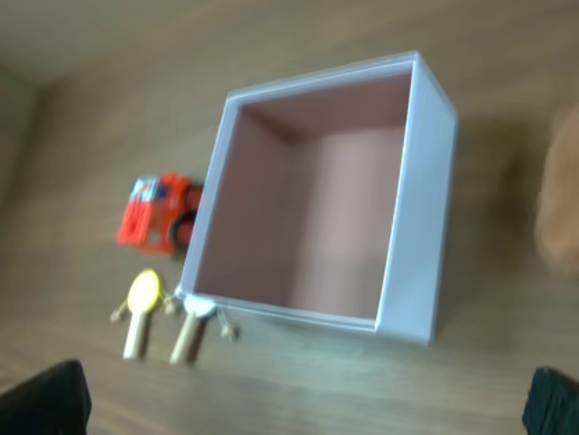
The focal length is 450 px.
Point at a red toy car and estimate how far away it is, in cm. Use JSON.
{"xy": [167, 193], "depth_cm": 50.4}
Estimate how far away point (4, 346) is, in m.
0.71
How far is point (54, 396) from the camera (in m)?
0.08
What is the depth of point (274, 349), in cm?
42.2
